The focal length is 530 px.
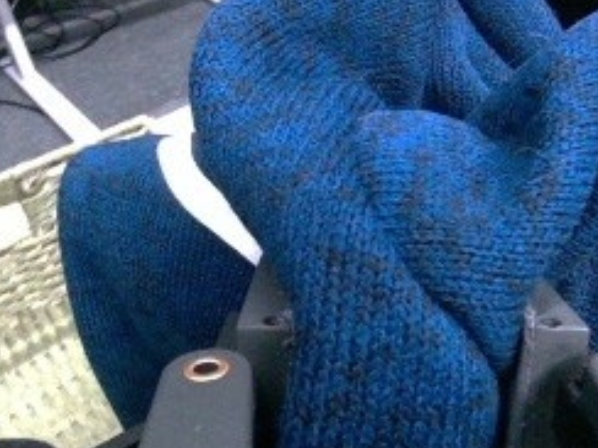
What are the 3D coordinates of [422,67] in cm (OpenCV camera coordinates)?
(2.5, -3.1, 10.5)

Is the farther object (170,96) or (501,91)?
(170,96)

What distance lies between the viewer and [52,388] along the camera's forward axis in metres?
0.34

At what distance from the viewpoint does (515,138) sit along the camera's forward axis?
8.4 centimetres

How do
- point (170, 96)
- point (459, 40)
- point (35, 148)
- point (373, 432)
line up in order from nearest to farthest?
point (373, 432) → point (459, 40) → point (35, 148) → point (170, 96)

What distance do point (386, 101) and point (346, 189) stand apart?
0.101ft

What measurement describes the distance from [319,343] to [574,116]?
50 millimetres

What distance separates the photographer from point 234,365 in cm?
7.0

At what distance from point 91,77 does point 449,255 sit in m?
1.81

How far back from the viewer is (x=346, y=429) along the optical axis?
0.224 feet

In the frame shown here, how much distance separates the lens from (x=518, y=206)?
0.07m

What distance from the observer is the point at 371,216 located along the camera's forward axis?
7.4 cm

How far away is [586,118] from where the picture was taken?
7.5cm

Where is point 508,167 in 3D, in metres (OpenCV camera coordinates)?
(0.032, -0.009, 0.080)

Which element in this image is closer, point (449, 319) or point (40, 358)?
point (449, 319)

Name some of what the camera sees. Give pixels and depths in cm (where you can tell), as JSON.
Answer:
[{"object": "blue knitted sweater", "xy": [408, 201], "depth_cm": 7.4}, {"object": "white label", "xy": [207, 197]}]

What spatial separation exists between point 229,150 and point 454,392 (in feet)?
0.16

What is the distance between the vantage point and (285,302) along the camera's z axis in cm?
8.0
